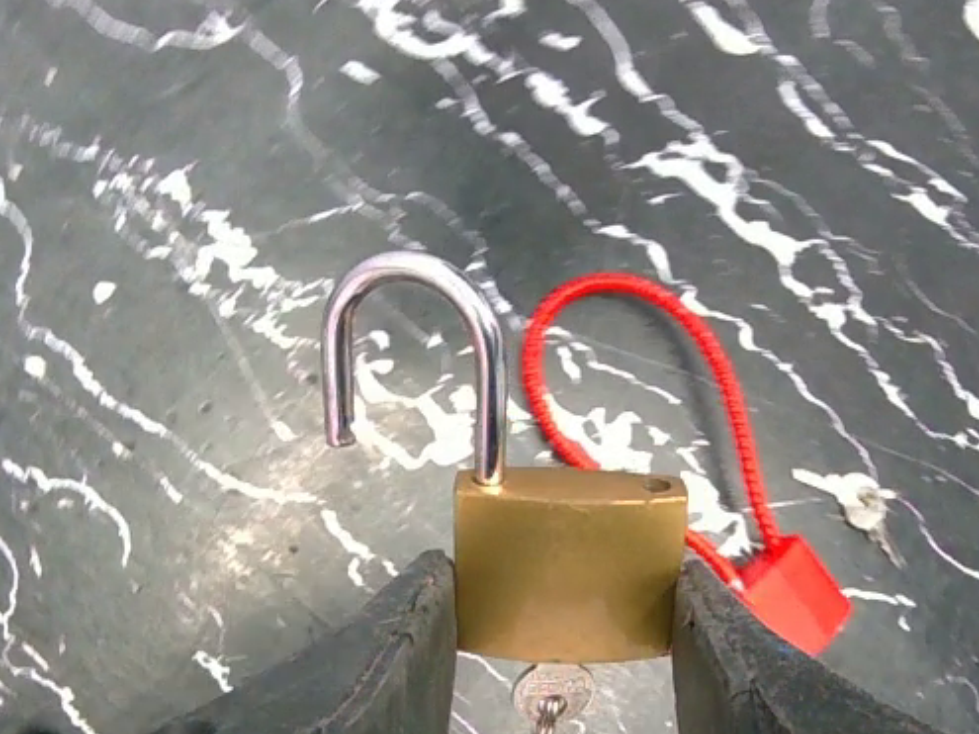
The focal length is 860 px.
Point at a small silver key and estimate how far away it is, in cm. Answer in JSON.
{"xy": [552, 697], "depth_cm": 15.0}
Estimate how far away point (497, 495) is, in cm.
13.1
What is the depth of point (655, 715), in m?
0.265
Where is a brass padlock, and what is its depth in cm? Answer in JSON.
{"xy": [566, 562], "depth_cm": 13.4}
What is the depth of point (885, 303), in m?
0.313
